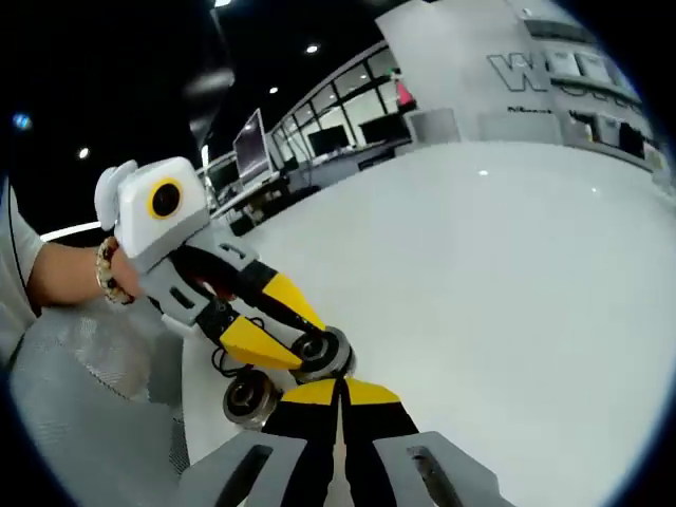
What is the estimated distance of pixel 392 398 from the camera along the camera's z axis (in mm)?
81

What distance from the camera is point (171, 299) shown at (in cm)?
11.3

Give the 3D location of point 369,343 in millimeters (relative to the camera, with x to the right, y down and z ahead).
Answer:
(20, 50, 146)

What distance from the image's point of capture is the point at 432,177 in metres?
0.426

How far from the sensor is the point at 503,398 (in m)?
0.076

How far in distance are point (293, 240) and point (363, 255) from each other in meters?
0.181

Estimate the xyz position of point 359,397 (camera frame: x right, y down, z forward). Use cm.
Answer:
(0.8, 5.4, 8.3)

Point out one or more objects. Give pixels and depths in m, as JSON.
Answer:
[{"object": "gripped wheel", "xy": [325, 354], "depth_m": 0.124}]

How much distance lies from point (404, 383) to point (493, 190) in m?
0.325

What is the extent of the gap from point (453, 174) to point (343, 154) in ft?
7.410

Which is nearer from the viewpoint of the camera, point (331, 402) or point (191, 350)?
point (331, 402)

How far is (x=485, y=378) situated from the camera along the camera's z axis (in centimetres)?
9.1

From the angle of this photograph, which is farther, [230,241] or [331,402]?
[230,241]

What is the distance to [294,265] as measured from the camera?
29.8 centimetres

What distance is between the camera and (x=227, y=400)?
116 mm

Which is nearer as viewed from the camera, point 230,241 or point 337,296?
point 230,241

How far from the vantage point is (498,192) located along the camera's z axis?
0.866ft

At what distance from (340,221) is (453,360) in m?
0.308
